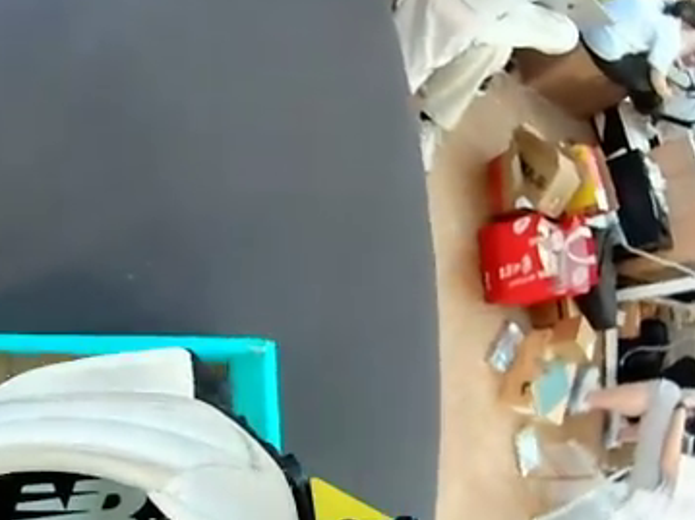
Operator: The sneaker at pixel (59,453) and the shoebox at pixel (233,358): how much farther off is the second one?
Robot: 18.8 cm
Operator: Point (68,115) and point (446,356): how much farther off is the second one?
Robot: 102.0 cm
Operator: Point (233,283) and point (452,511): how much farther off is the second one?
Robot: 87.9 cm
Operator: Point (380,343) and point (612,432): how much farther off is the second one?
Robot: 130.9 cm
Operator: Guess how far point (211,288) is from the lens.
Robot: 36.5 cm
